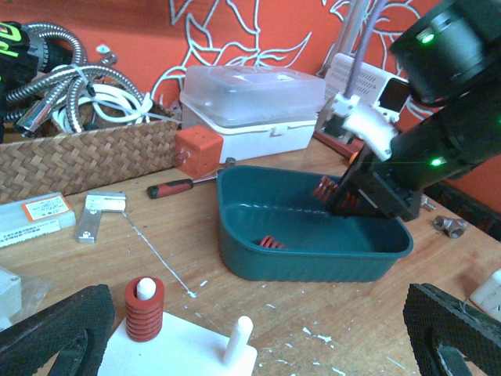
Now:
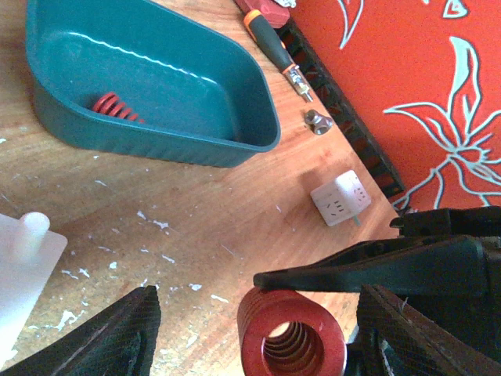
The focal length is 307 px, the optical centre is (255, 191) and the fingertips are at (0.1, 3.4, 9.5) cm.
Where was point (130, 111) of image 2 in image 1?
[283, 245]
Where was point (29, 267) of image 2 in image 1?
[234, 370]
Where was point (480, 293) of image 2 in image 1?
out of view
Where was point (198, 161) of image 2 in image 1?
[343, 278]
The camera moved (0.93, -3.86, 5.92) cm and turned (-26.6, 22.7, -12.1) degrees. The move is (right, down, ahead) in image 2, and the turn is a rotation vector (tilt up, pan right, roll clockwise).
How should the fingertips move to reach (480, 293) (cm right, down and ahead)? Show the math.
Match in image 1: out of view, so can't triangulate
Depth by eye ≈ 10.4 cm
Right of the camera = (x - centre x) * depth / focal length = (480 - 255) * 10.4 / 307 = 7.6 cm
Down from the camera = (y - centre y) * depth / focal length = (293 - 191) * 10.4 / 307 = 3.5 cm
Offset = (right, down, depth) - fingertips = (7.6, 3.5, 10.4) - (0.1, 3.4, 9.5) = (7.5, 0.1, 0.9) cm
Would the fingertips close on that exact spot? no
